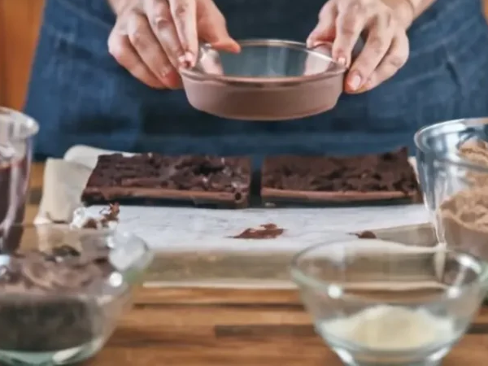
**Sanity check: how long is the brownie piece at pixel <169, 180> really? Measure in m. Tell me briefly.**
Around 0.16 m, longest side.

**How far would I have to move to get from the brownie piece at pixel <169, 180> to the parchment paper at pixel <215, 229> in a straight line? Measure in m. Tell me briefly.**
~0.10 m

